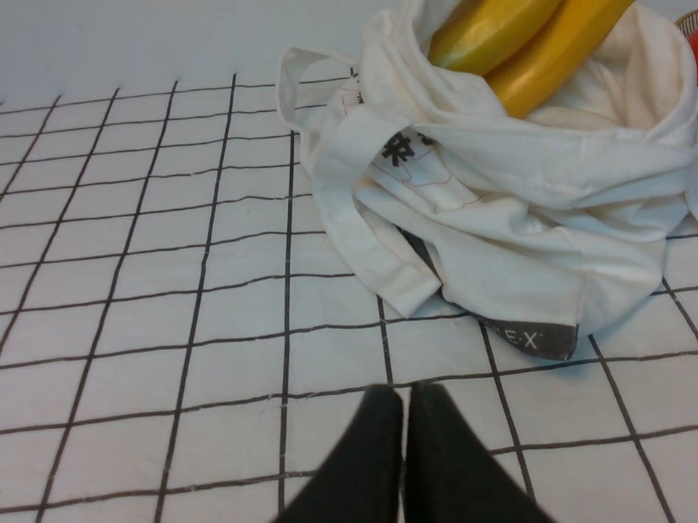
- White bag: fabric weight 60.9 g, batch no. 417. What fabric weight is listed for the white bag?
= It's listed as 60.9 g.
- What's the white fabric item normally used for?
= Carrying things
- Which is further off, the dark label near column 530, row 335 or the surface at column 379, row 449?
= dark label near column 530, row 335
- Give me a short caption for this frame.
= Fabric bag on a gridded tabletop
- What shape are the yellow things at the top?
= They're long and rounded, with a slight curve.
